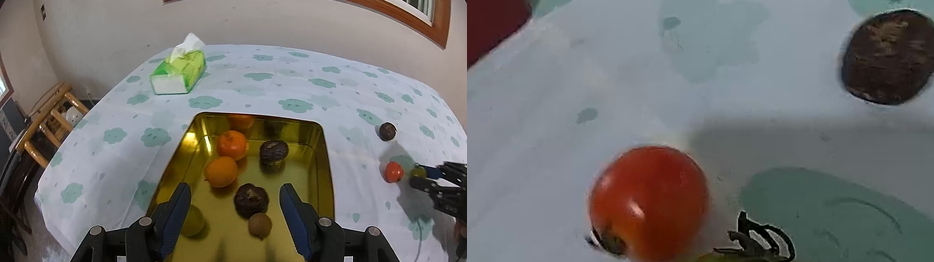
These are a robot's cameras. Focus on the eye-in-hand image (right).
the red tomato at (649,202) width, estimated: 3.3 cm
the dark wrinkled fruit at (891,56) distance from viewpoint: 16.2 cm
